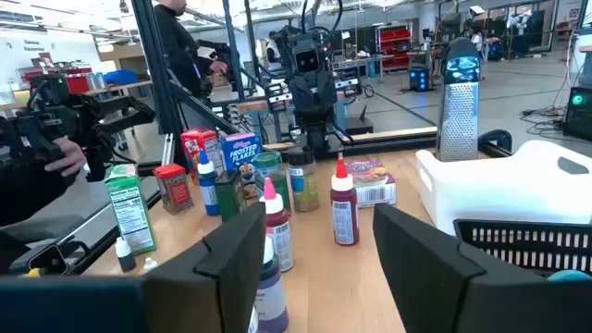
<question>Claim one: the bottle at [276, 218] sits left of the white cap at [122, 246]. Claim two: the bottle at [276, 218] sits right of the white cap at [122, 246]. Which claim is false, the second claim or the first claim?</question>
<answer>The first claim</answer>
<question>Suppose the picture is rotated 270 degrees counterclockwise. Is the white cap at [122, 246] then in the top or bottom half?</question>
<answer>Top</answer>
